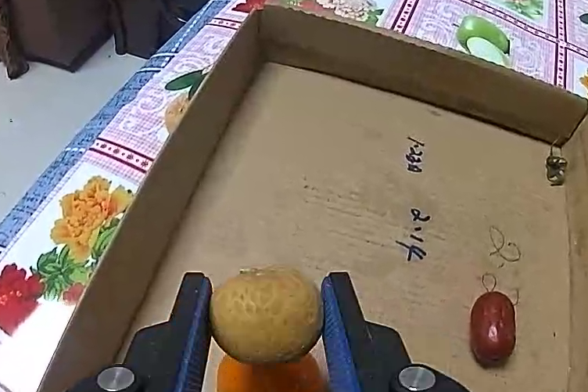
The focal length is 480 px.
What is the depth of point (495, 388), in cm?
16.8
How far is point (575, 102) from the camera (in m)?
0.230
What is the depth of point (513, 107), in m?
0.248
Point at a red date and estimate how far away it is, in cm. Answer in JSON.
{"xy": [494, 311], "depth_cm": 17.2}
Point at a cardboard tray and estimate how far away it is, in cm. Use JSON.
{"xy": [286, 163], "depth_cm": 23.6}
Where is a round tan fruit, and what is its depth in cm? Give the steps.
Position in the image: (264, 314)
Opposite edges: (263, 268), (268, 362)
Span in pixels = √((268 − 263)² + (362 − 268)²) = 94 px
Actual span ≈ 2.3 cm
Depth = focal length × actual span ÷ span in pixels = 480 × 2.3 ÷ 94 = 11.7 cm
